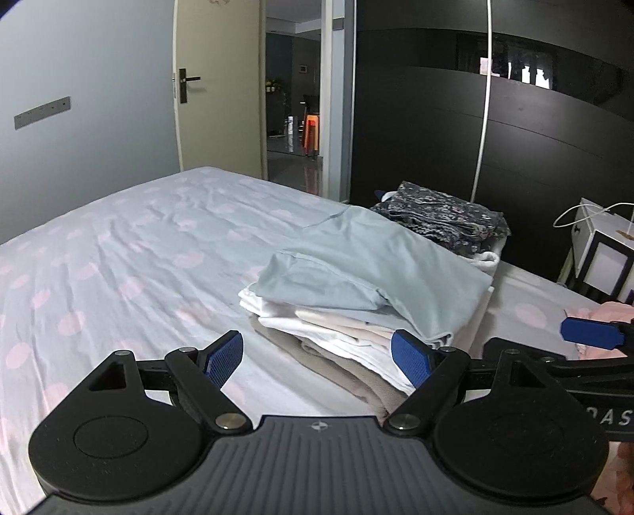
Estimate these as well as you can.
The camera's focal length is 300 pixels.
* **the point at (x=262, y=104) depth beyond the point at (x=162, y=311):** 1.620 m
* **larger camera distance the point at (x=256, y=210) or the spotted bed sheet at (x=131, y=246):** The point at (x=256, y=210)
* **the point at (x=145, y=234) vs the point at (x=345, y=23) farther:** The point at (x=345, y=23)
* **the point at (x=147, y=107) observed depth:** 1.466 m
* **depth at the point at (x=263, y=386):** 0.327 m
* **spatial distance the point at (x=147, y=107) to the spotted bed sheet at (x=131, y=246):** 1.446 m
